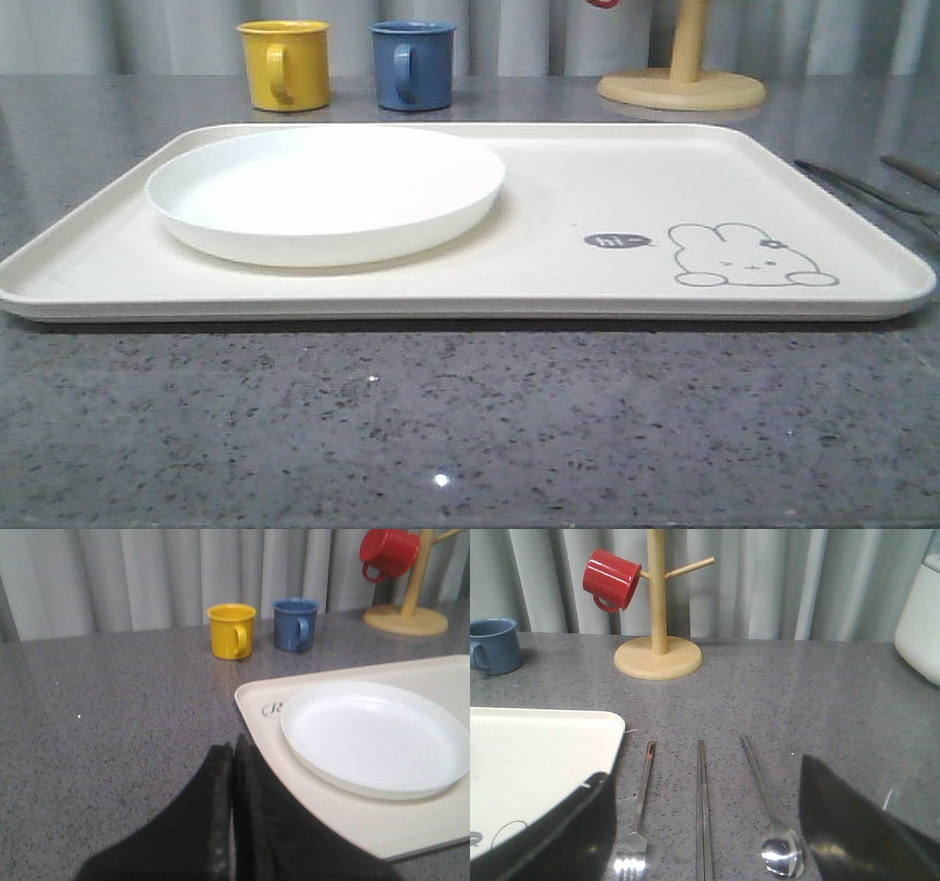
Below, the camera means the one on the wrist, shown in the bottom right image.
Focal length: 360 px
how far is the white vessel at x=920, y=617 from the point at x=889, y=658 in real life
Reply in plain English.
The distance separating the point at x=889, y=658 and the white vessel at x=920, y=617 is roughly 10.6 centimeters.
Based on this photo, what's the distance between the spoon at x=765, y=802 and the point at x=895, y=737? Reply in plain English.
A string stretched from the spoon at x=765, y=802 to the point at x=895, y=737 would measure 21.1 centimeters.
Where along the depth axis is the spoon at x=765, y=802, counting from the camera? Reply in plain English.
The distance from the camera to the spoon at x=765, y=802 is 36.1 centimeters.
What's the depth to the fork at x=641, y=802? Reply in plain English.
The fork at x=641, y=802 appears at a camera distance of 35.7 centimeters.
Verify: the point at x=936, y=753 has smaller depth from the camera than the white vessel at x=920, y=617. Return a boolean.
true
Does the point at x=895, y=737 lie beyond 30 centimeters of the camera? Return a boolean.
true
